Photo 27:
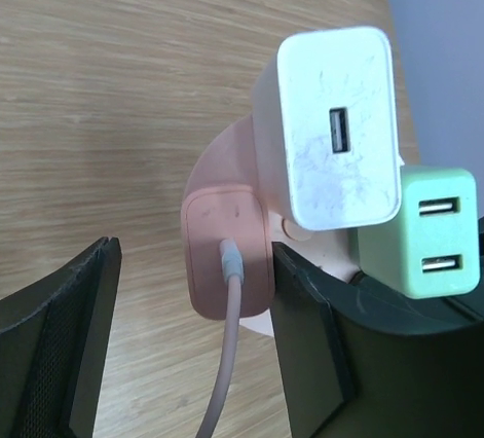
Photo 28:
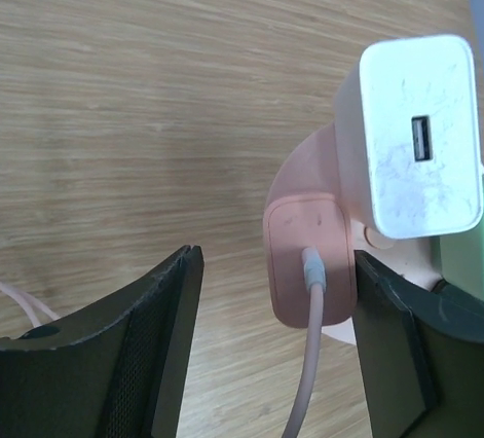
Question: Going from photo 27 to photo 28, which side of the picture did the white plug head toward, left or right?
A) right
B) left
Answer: A

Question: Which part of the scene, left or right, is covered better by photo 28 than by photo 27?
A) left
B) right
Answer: A

